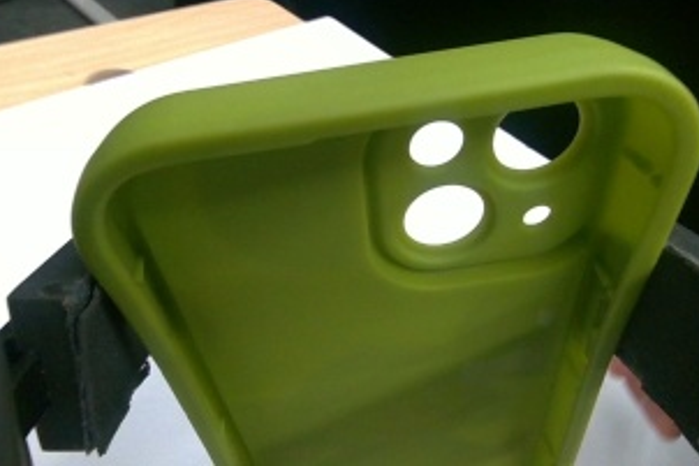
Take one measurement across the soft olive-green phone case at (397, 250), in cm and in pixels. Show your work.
Actual size ≈ 7.9 cm
Opposite edges: (79, 250), (660, 250)
Apparent size = 660 − 79 = 581 px
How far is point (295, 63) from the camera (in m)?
0.45
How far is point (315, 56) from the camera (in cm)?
46.9
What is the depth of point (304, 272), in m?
0.08
